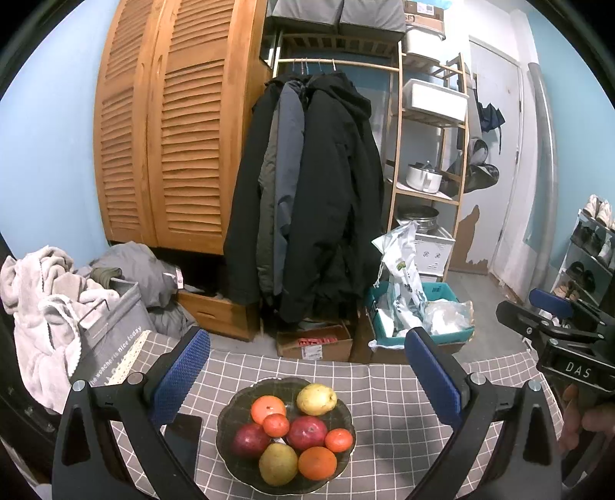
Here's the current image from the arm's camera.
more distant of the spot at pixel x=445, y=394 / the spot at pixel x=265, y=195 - the spot at pixel x=265, y=195
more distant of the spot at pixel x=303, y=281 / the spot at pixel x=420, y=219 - the spot at pixel x=420, y=219
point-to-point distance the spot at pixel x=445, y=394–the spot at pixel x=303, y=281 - 0.59 meters
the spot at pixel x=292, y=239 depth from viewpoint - 0.62 meters
